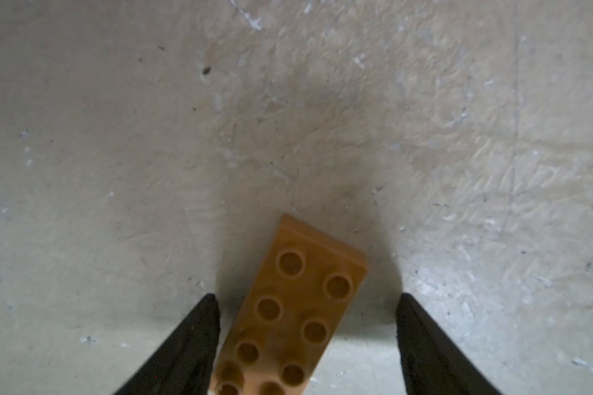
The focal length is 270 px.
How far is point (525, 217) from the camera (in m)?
0.091
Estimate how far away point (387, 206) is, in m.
0.092
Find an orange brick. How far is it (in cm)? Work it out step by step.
Pixel: (311, 274)
Opposite edges: (243, 302), (328, 342)
Span in the image = sqrt((328 - 243)^2 + (342 - 302)^2) = 94 px
Physical span: about 3.0 cm
Depth = focal length * physical span / span in the image = 270 * 3.0 / 94 = 8.6 cm
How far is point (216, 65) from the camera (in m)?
0.086
